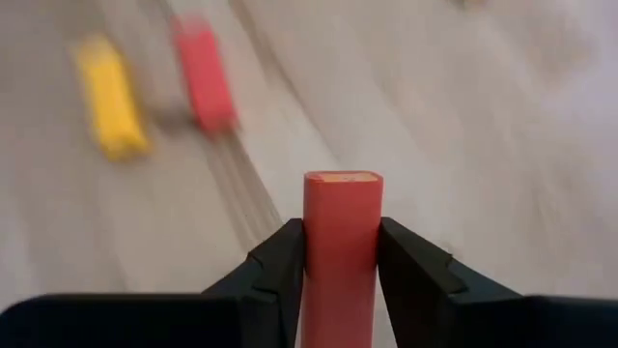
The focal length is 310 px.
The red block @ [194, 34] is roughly 1 in across.
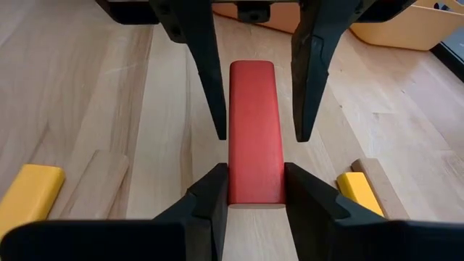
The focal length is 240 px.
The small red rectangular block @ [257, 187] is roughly 1 in across.
